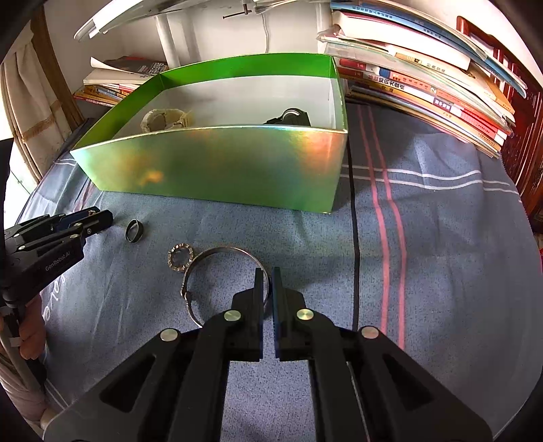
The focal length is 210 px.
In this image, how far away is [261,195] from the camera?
15.0cm

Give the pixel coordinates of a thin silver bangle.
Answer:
(217, 253)

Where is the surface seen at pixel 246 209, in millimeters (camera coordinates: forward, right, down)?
(164, -17, -9)

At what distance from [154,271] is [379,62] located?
0.314 meters

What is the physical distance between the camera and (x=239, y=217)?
16.1 centimetres

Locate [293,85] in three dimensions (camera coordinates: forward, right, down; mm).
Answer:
(245, 34, -186)

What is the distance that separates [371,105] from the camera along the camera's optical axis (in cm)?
22.3

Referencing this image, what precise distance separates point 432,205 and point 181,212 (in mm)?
218

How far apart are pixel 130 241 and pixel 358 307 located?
0.185 metres

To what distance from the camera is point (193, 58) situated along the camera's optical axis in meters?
0.397

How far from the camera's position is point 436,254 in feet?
0.396

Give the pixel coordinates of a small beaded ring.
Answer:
(179, 260)

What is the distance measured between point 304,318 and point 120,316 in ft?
0.467

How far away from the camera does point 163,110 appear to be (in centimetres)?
22.8

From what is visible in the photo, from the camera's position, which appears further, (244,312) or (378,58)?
(378,58)

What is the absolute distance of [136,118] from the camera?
9.26 inches

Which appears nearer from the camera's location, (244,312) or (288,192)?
(244,312)

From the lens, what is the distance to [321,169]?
0.116 meters

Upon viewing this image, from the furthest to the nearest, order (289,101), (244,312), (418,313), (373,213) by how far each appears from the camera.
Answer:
(289,101) → (373,213) → (418,313) → (244,312)

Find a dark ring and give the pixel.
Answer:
(133,230)
